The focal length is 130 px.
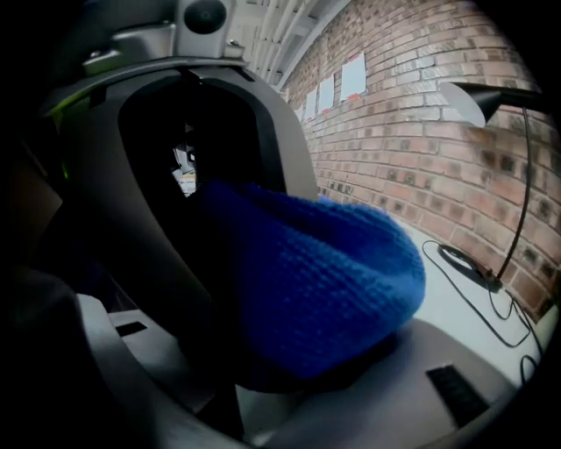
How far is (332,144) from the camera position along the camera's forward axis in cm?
75.7

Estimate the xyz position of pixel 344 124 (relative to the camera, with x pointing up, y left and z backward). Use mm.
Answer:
(574, -382, -623)

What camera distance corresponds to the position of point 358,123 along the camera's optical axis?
53.7 cm

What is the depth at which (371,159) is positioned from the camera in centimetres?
50.5

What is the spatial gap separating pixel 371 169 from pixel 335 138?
367 mm

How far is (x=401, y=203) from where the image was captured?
39.5cm

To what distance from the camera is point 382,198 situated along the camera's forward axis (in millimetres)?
473

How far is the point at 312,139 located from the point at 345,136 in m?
0.42

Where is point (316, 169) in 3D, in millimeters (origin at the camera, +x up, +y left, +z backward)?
(407, -290, -966)

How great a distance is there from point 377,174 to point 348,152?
0.787 ft

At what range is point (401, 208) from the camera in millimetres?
396

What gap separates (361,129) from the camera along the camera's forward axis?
1.721 feet

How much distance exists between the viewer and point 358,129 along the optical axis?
1.791 ft

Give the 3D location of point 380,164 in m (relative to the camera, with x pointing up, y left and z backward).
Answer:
(0.250, -0.437, -0.463)

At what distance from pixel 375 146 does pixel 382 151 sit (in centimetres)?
4.8

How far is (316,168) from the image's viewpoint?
0.98 meters
